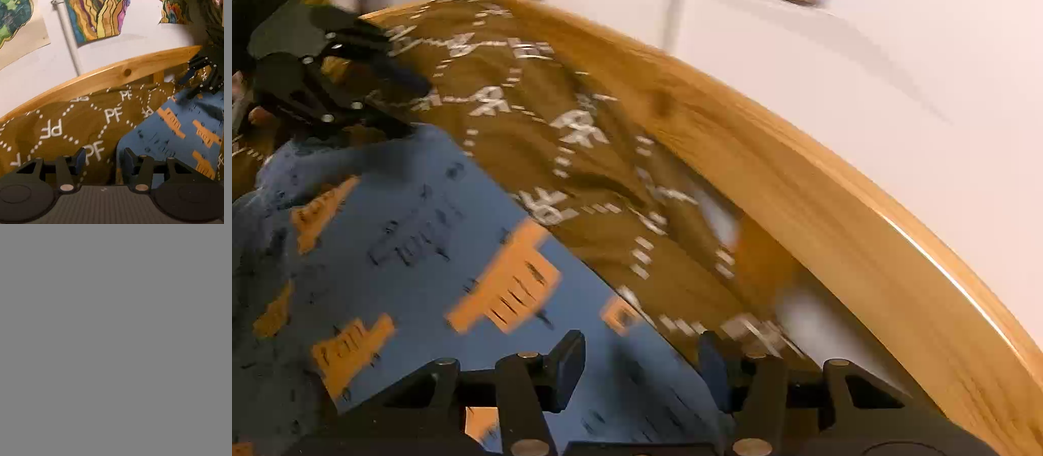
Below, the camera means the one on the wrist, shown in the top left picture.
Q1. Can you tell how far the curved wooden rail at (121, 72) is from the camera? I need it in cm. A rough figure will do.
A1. 30 centimetres

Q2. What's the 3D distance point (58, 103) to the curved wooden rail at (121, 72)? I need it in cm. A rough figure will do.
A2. 17 centimetres

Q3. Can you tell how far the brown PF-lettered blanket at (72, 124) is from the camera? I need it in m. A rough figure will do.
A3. 0.19 metres

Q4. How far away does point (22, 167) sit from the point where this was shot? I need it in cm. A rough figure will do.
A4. 7 centimetres

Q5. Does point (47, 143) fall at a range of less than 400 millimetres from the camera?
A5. yes

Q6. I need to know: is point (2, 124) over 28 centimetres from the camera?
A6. no

